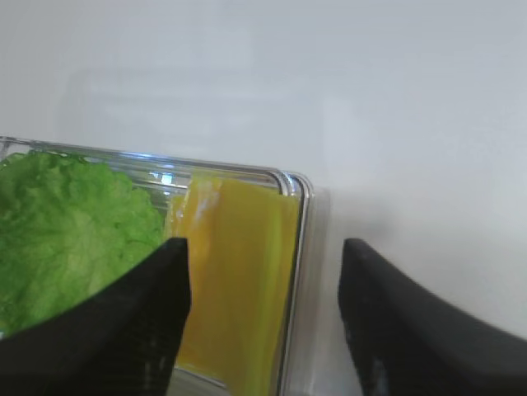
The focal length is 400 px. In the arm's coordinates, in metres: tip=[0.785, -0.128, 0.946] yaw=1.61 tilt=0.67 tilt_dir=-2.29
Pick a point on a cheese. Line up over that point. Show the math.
Cheese: pixel (234, 281)
Going straight down, the gripper lands at: (300, 259)
Offset right in the picture ≈ -0.038 m
Offset up in the picture ≈ -0.014 m
Picture right, in the arm's axes = (cos(yaw), sin(yaw)) = (cos(1.61), sin(1.61)) = (-0.039, 0.999)
Picture up, in the arm's axes = (-sin(yaw), cos(yaw)) = (-0.999, -0.039)
Move = offset right × picture right + offset up × picture up = -0.038 × (-0.039, 0.999) + (-0.014) × (-0.999, -0.039) = (0.015, -0.037) m
New position = tip + move = (0.785, -0.128) + (0.015, -0.037) = (0.800, -0.165) m
Distance to move = √(0.015² + (-0.037)²) = 0.040 m
Lined up before the move (within 0.02 m)? 0.040 ≥ 0.02, so no
